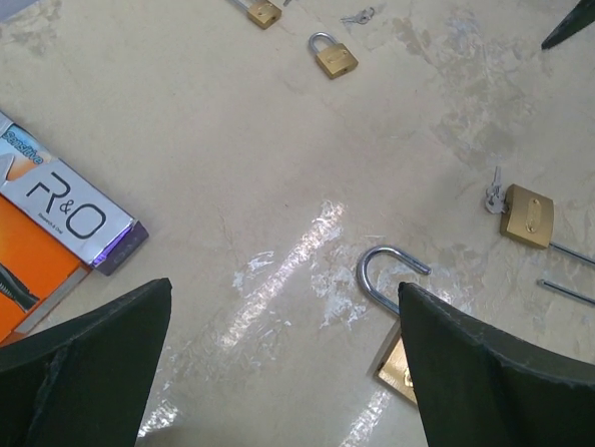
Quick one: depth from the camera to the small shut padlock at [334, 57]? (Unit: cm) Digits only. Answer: 42.1
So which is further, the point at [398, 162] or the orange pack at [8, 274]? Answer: point at [398, 162]
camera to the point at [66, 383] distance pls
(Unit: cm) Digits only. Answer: 8.3
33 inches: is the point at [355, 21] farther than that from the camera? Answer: no
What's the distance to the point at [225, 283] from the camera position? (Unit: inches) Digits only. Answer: 13.0
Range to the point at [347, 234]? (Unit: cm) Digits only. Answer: 36.1
